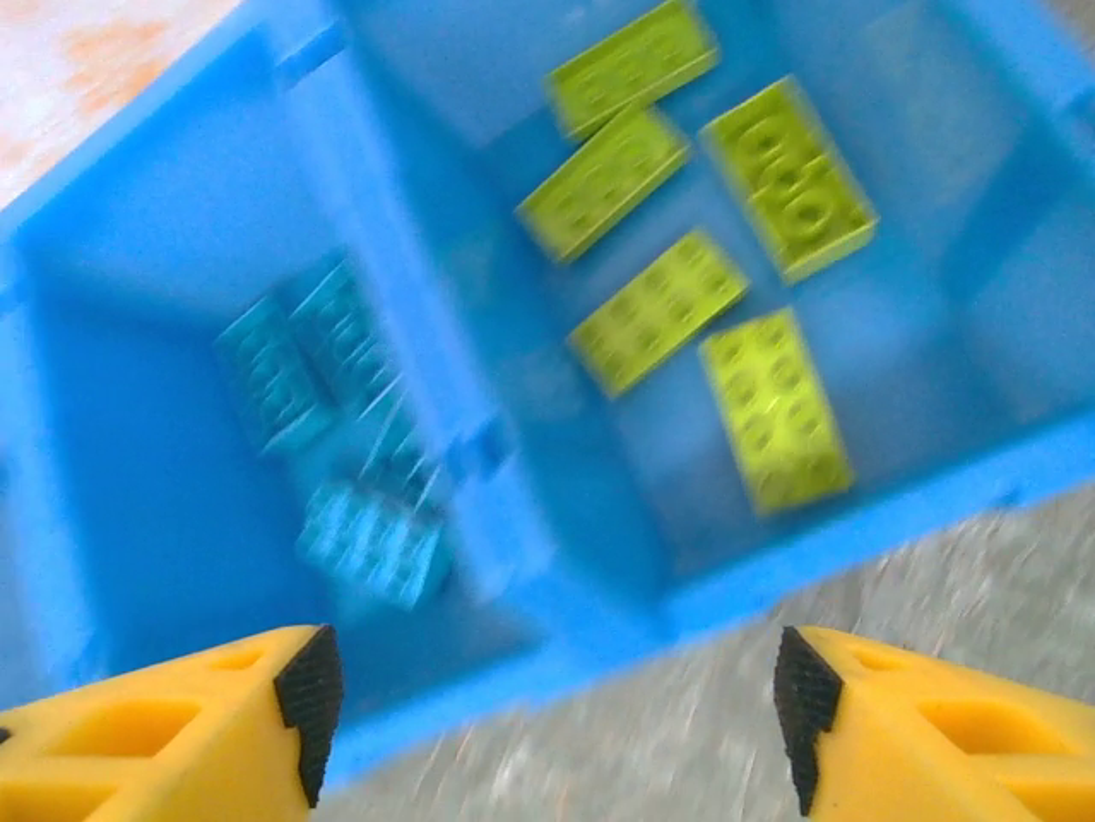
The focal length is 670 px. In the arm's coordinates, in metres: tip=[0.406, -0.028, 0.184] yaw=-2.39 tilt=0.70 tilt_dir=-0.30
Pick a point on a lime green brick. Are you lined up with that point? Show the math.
Lime green brick: pixel (777, 415)
Spot straight below the gripper: (705, 575)
Offset right in the image ≈ 0.020 m
Offset up in the image ≈ 0.050 m
Image right, in the arm's axes = (cos(yaw), sin(yaw)) = (cos(-2.39), sin(-2.39)) = (-0.731, -0.683)
Image up, in the arm's axes = (-sin(yaw), cos(yaw)) = (0.683, -0.731)
Move = offset right × image right + offset up × image up = 0.020 × (-0.731, -0.683) + 0.050 × (0.683, -0.731) = (0.020, -0.050) m
New position = tip + move = (0.406, -0.028) + (0.020, -0.050) = (0.426, -0.078) m
Distance to move = √(0.020² + (-0.050)²) = 0.054 m
Lined up (within 0.02 m)? 0.054 ≥ 0.02, so no
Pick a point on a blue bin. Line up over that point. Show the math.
Blue bin: pixel (373, 132)
Spot straight below the gripper: (705, 575)
Offset right in the image ≈ -0.079 m
Offset up in the image ≈ 0.125 m
Image right, in the arm's axes = (cos(yaw), sin(yaw)) = (cos(-2.39), sin(-2.39)) = (-0.731, -0.683)
Image up, in the arm's axes = (-sin(yaw), cos(yaw)) = (0.683, -0.731)
Move = offset right × image right + offset up × image up = -0.079 × (-0.731, -0.683) + 0.125 × (0.683, -0.731) = (0.143, -0.037) m
New position = tip + move = (0.406, -0.028) + (0.143, -0.037) = (0.549, -0.065) m
Distance to move = √(0.143² + (-0.037)²) = 0.148 m
Lined up to begin with (within 0.02 m)? 0.148 ≥ 0.02, so no
